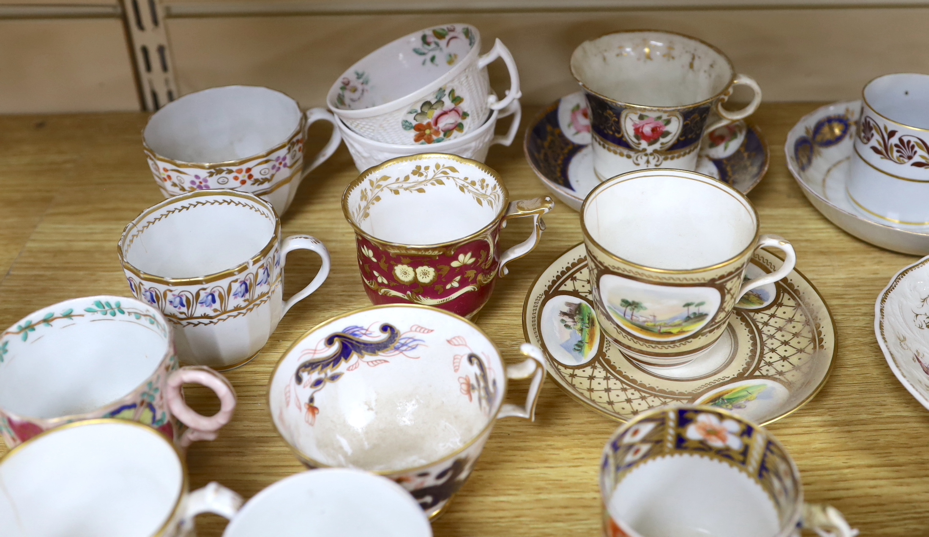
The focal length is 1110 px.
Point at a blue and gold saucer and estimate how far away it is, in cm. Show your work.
Pixel: (575, 152)
Endpoints: (523, 147), (768, 158)
Size in the image = √((768 − 523)² + (158 − 147)²) = 245 px
True size ≈ 13.9 cm
Depth = focal length × true size ÷ size in the image = 1110 × 13.9 ÷ 245 = 63.0 cm
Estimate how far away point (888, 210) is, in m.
0.574
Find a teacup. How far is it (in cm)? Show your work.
Pixel: (397, 397)
Endpoints: (268, 395), (537, 397)
Size in the image = √((537 − 268)² + (397 − 395)²) = 269 px
True size ≈ 11.6 cm
Depth = focal length × true size ÷ size in the image = 1110 × 11.6 ÷ 269 = 47.9 cm
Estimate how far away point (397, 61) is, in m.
0.633
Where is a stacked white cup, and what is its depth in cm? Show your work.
Pixel: (424, 97)
Endpoints: (334, 113), (517, 80)
Size in the image = √((517 − 334)² + (113 − 80)²) = 186 px
True size ≈ 10.0 cm
Depth = focal length × true size ÷ size in the image = 1110 × 10.0 ÷ 186 = 59.7 cm
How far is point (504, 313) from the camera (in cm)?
54.9
